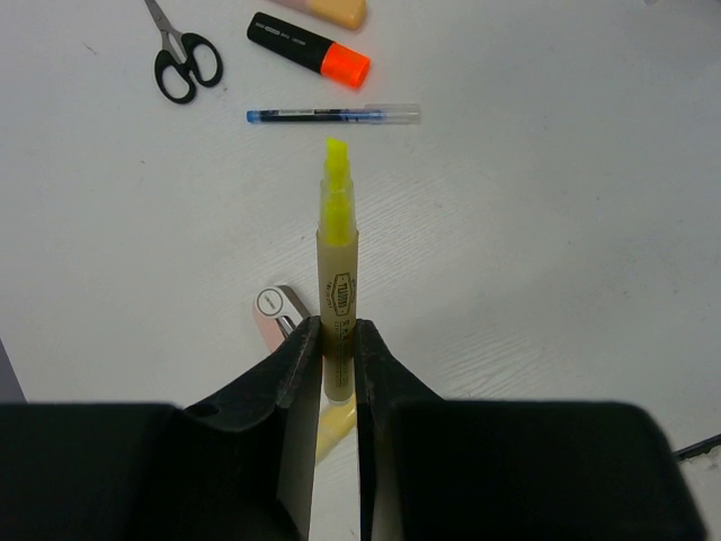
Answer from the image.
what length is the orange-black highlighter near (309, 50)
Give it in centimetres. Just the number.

10.5

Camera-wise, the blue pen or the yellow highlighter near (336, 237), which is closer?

yellow highlighter

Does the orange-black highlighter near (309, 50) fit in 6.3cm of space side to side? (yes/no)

Yes

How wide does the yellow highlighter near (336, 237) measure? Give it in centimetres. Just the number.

1.0

